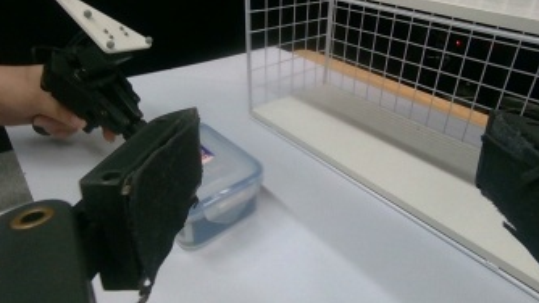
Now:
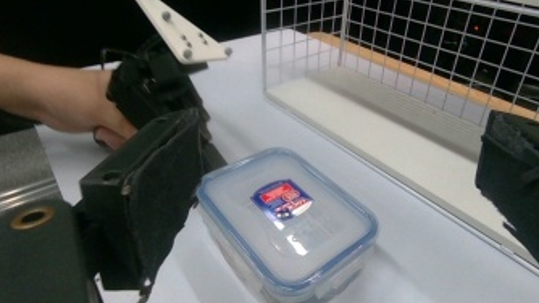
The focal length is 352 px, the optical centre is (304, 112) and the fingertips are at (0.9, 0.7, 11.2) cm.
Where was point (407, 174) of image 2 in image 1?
[392, 191]
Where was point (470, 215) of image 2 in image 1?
[456, 231]
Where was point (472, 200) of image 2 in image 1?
[457, 216]
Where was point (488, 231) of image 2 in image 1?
[473, 247]
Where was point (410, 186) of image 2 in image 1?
[395, 202]
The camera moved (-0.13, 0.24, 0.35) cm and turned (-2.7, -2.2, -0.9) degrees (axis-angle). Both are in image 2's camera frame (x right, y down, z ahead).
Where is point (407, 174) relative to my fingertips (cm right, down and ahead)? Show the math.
In image 1: (392, 191)
Lens distortion: small
Corrected for the turn = (392, 191) rotated by (2.7, 2.2, 0.9) degrees = (404, 176)
Disparity in x = 404 − 407 = -3 px, too small to triangulate
Estimated depth ≈ 34.9 cm
Right of the camera = (x − centre x) × depth / focal length = (407 − 304) × 34.9 / 352 = 10.2 cm
Down from the camera = (y − centre y) × depth / focal length = (174 − 112) × 34.9 / 352 = 6.1 cm
Offset = (right, down, depth) − fingertips = (10.2, 6.1, 34.9) − (0.9, 0.7, 11.2) = (9.3, 5.4, 23.7) cm
If I closed now, would that point be between the fingertips? no
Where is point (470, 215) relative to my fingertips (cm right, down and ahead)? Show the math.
In image 1: (456, 231)
Lens distortion: small
Corrected for the turn = (456, 231) rotated by (2.7, 2.2, 0.9) degrees = (468, 217)
Disparity in x = 468 − 470 = -2 px, too small to triangulate
Estimated depth ≈ 30.4 cm
Right of the camera = (x − centre x) × depth / focal length = (470 − 304) × 30.4 / 352 = 14.3 cm
Down from the camera = (y − centre y) × depth / focal length = (215 − 112) × 30.4 / 352 = 8.9 cm
Offset = (right, down, depth) − fingertips = (14.3, 8.9, 30.4) − (0.9, 0.7, 11.2) = (13.4, 8.2, 19.2) cm
If I closed now, would that point be between the fingertips? no
